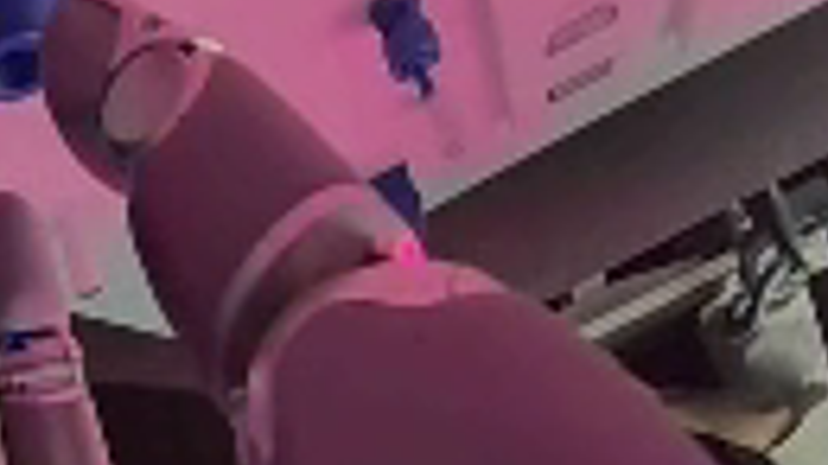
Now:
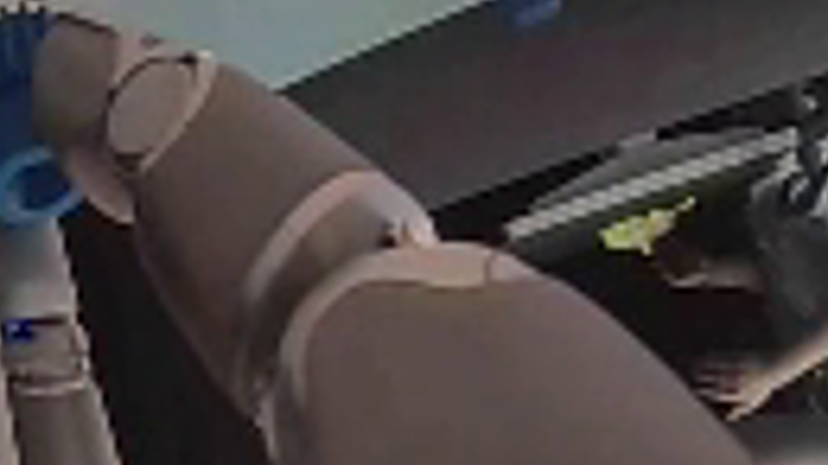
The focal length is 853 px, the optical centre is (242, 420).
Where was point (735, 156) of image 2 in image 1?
[681, 286]
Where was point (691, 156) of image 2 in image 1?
[642, 292]
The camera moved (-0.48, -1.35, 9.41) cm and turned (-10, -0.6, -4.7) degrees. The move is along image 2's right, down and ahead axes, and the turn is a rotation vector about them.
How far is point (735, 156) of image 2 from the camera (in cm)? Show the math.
Match in image 1: (681, 286)
Lens distortion: too large to triangulate
Depth by eye: about 143.3 cm
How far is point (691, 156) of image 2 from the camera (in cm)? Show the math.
Match in image 1: (642, 292)
Lens distortion: too large to triangulate
Depth by eye: about 146.9 cm
